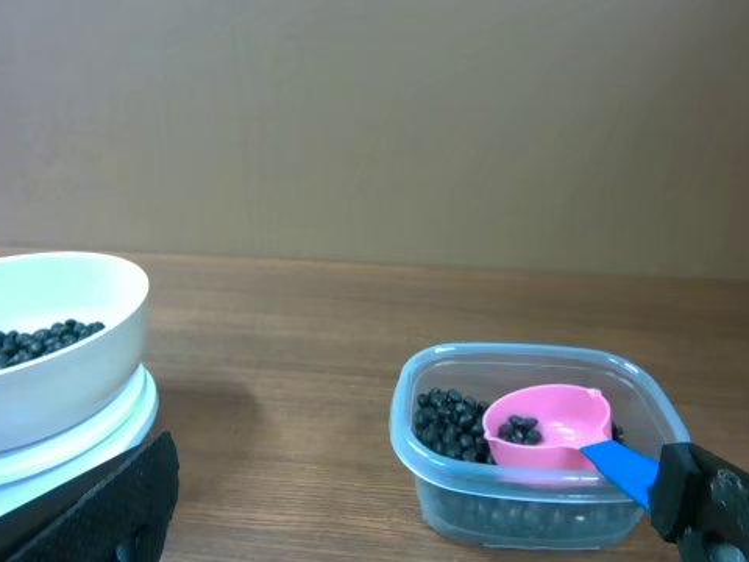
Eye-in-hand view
What distance lies between the bowl at (3, 408) and the tips of the gripper? No need to be exact. Write numbers in words. Eleven inches.
sideways offset the pink scoop at (570, 406) vs gripper
No need to be exact. Write numbers in words. Right: four inches.
Range to the pink scoop at (570, 406)? No need to be exact. Write numbers in words. Thirteen inches.
